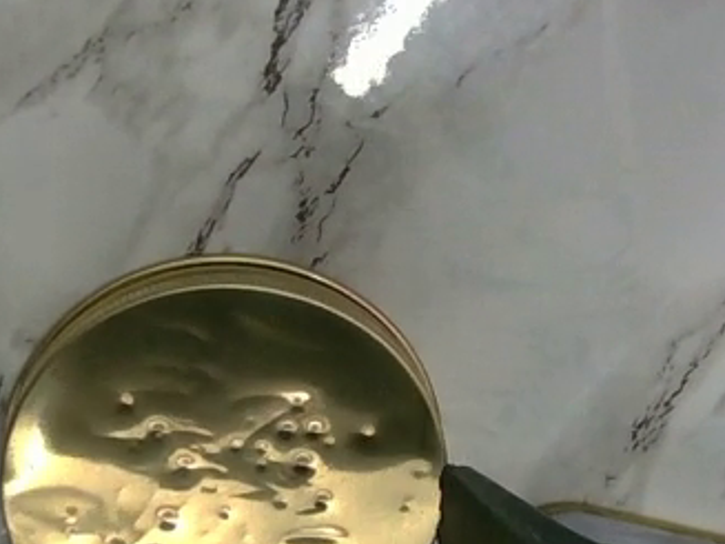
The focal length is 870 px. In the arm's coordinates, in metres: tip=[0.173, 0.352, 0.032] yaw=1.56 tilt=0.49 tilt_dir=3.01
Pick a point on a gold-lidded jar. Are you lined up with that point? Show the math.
Gold-lidded jar: at (225, 456)
Spot straight below the gripper: (197, 464)
Offset right in the picture ≈ 0.005 m
Offset up in the picture ≈ 0.001 m
Picture right, in the arm's axes = (cos(yaw), sin(yaw)) = (cos(1.56), sin(1.56)) = (0.011, 1.000)
Picture up, in the arm's axes = (-sin(yaw), cos(yaw)) = (-1.000, 0.011)
Move = offset right * picture right + offset up * picture up = 0.005 * (0.011, 1.000) + 0.001 * (-1.000, 0.011) = (-0.001, 0.005) m
New position = tip + move = (0.173, 0.352) + (-0.001, 0.005) = (0.172, 0.357) m
Distance to move = sqrt((-0.001)^2 + 0.005^2) = 0.005 m
Lined up (within 0.02 m)? 0.005 < 0.02, so yes
